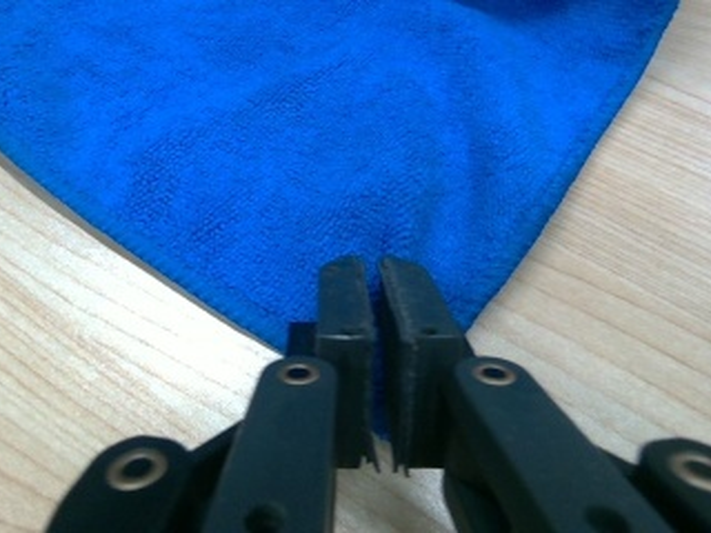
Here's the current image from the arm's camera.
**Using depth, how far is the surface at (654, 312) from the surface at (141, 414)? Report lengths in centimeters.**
12.3 centimeters

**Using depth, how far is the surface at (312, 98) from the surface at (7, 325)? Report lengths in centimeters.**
10.0 centimeters

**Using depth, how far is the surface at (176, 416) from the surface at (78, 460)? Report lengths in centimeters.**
2.1 centimeters

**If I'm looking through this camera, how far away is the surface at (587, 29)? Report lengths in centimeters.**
17.0 centimeters

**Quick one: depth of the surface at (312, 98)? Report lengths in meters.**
0.142 meters

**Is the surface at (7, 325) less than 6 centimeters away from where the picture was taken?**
No

